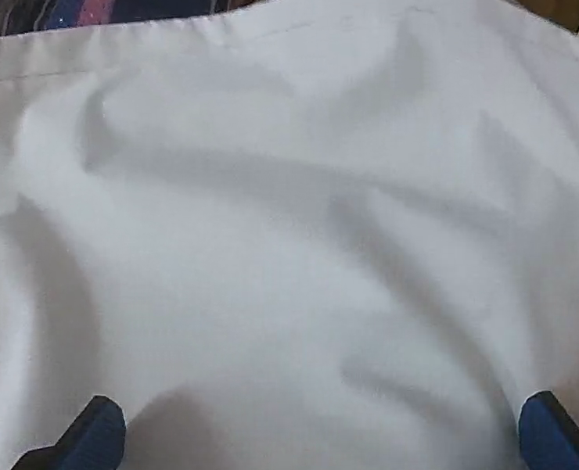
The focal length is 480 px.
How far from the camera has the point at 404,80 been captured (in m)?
0.185

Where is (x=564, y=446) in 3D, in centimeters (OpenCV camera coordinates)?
(5.6, 4.3, 8.0)

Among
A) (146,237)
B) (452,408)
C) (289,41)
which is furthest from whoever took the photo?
(289,41)

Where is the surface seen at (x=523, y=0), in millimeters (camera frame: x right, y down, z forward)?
(878, -923, 1552)

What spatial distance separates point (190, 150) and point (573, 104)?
17.1cm

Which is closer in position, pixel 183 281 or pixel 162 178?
pixel 183 281

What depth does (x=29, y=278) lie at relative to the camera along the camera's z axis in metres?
0.149

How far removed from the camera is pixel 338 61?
188 mm

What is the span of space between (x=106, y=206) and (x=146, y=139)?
0.034 m

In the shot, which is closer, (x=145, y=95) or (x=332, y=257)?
(x=332, y=257)

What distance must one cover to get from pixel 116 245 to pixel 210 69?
0.089m

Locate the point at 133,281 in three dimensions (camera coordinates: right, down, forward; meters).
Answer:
(-0.050, 0.014, 0.148)

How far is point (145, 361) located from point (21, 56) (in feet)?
0.542

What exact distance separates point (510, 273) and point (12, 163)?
20.3 cm

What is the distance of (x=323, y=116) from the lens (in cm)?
18.4

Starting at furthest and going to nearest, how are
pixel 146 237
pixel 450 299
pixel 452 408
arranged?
pixel 146 237 → pixel 450 299 → pixel 452 408

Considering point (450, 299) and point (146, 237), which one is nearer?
point (450, 299)

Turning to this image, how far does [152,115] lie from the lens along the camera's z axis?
7.56 inches

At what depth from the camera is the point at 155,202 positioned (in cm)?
16.8

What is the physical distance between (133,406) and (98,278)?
0.047m

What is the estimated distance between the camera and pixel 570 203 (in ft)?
0.538

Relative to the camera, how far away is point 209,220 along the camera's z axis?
16.1 centimetres

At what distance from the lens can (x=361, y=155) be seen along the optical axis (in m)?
0.177
